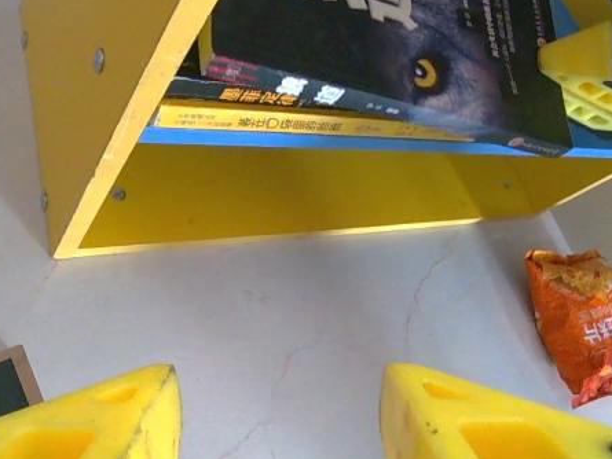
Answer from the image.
1. Which one is closer up, the spot at x=545, y=454 or the spot at x=432, y=264?
The spot at x=545, y=454.
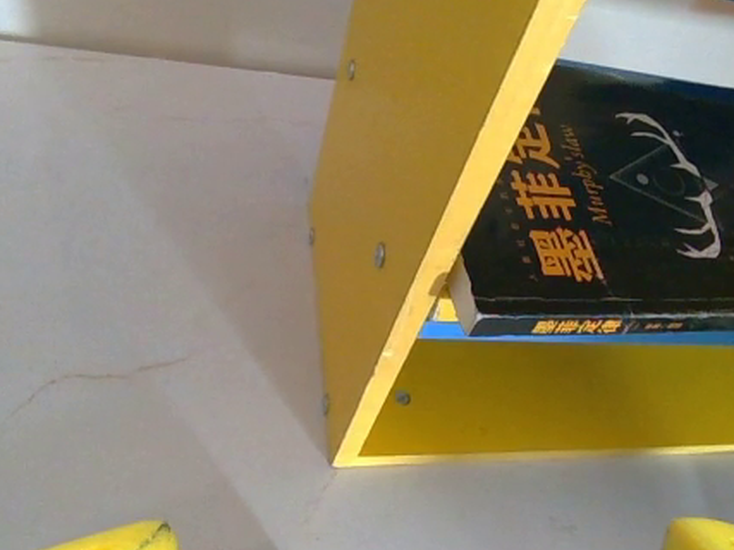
2. Which one is closer up, the spot at x=409, y=437 or the spot at x=418, y=18?
The spot at x=418, y=18.
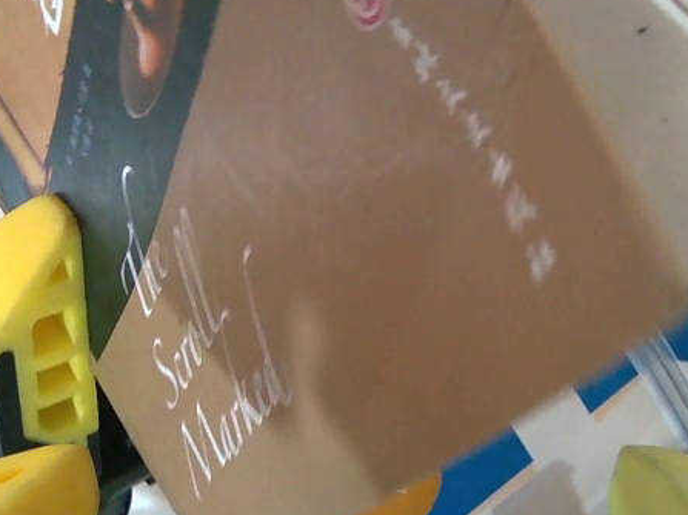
3. Which one is closer up, the spot at x=319, y=245 or the spot at x=180, y=186?
The spot at x=319, y=245.
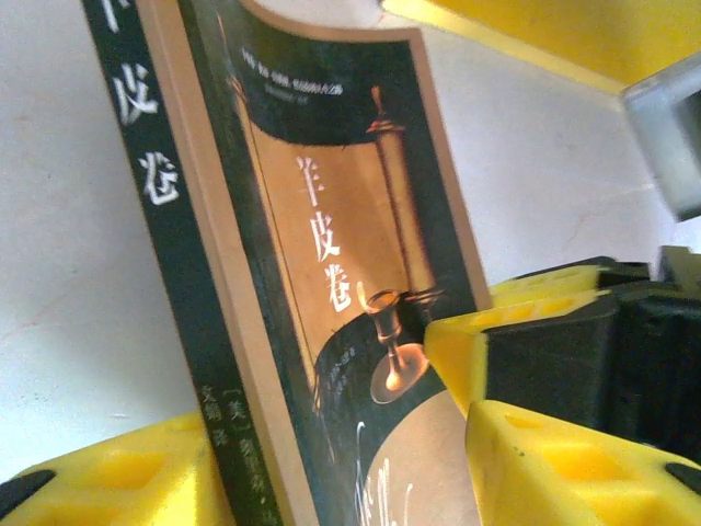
4. Which one is closer up, the spot at x=604, y=328 or the spot at x=475, y=156?
The spot at x=604, y=328.
